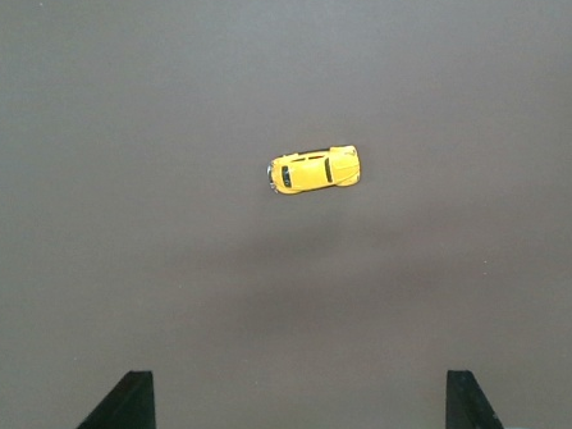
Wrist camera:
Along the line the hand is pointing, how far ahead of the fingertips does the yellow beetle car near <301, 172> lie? 42.0cm.
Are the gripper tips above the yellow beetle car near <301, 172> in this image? No.
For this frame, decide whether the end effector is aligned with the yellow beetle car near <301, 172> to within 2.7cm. No.
